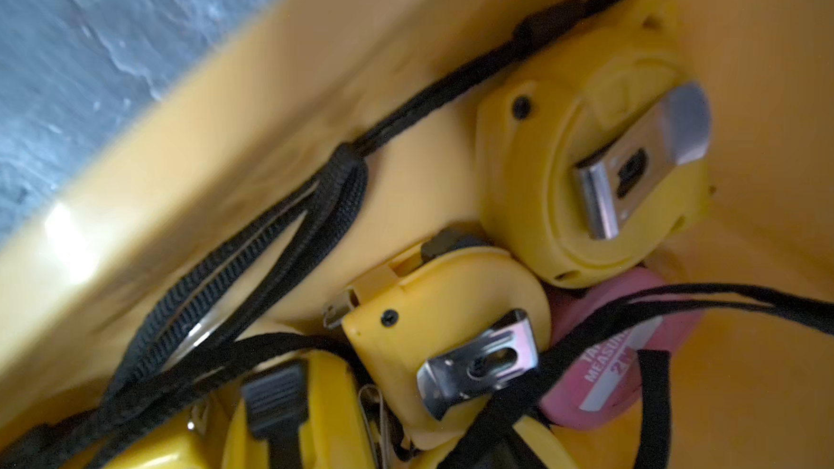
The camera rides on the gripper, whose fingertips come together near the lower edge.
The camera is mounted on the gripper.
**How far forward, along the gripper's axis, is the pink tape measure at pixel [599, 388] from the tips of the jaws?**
approximately 0.7 in

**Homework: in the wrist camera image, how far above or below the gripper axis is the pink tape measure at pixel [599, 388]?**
up by 0.3 in

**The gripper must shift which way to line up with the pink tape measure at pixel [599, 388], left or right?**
right

